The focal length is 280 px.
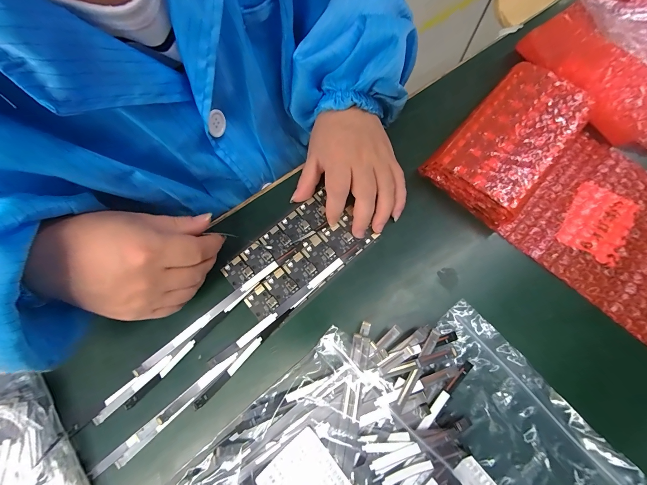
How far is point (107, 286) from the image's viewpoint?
0.580 feet

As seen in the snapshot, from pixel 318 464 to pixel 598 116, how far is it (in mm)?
391

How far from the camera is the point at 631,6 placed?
31.2 centimetres

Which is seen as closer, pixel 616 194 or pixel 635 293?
pixel 635 293

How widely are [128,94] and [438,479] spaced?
12.43 inches

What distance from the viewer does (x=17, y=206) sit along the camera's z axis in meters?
0.148

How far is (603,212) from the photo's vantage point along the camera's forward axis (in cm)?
25.0

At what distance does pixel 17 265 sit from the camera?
142mm

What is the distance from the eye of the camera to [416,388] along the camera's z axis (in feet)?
0.675

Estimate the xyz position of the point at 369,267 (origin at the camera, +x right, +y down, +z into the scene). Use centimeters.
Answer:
(4.2, 2.3, 25.3)

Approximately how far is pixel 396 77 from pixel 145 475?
0.372 meters

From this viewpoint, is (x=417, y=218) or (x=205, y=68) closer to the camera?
(x=205, y=68)

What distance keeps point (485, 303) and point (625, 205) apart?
0.525 feet

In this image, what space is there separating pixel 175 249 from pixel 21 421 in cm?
18.2

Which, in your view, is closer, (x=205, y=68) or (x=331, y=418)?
(x=205, y=68)

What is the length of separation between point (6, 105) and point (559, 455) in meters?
0.394

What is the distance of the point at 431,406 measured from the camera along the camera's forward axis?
0.680ft

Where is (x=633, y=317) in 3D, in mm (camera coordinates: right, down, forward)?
(253, 61, 226)

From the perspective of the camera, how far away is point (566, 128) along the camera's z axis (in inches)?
9.82

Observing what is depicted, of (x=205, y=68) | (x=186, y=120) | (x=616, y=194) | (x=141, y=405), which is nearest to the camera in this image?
(x=205, y=68)

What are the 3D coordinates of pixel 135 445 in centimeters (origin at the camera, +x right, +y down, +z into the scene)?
(-14.6, 15.7, 21.6)

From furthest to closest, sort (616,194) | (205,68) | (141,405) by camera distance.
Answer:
(616,194)
(141,405)
(205,68)

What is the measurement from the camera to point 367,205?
0.244 meters
